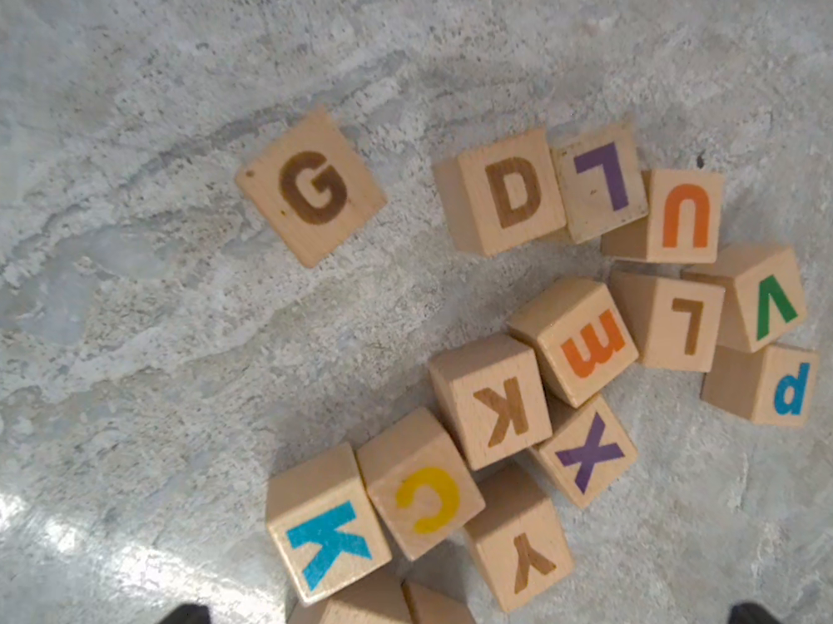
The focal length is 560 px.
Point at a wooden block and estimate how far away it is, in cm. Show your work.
Pixel: (309, 183)
Endpoints: (270, 223), (356, 152)
Apparent span = sqrt((356 - 270)^2 + (223 - 152)^2) = 112 px
True span: about 3.0 cm
Distance from the camera = focal length * true span / apparent span = 560 * 3.0 / 112 = 15.0 cm
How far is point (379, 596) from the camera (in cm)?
18.7
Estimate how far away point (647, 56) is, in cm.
21.2
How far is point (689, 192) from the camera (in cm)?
19.1
